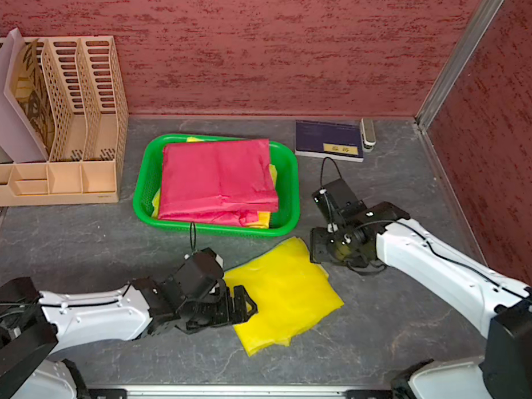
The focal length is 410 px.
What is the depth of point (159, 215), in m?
0.943
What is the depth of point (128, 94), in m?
1.197
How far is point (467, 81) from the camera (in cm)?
108.1
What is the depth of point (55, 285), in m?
0.917
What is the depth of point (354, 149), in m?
1.148
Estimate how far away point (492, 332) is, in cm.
44.0
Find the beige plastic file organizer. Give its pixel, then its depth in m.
(88, 126), 1.179 m
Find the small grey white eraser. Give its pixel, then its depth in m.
(366, 145), 1.143 m
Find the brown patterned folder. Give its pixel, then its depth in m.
(31, 87), 1.014 m
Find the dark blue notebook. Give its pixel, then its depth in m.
(324, 141), 1.167 m
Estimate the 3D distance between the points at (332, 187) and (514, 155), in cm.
51.1
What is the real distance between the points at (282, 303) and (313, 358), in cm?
11.7
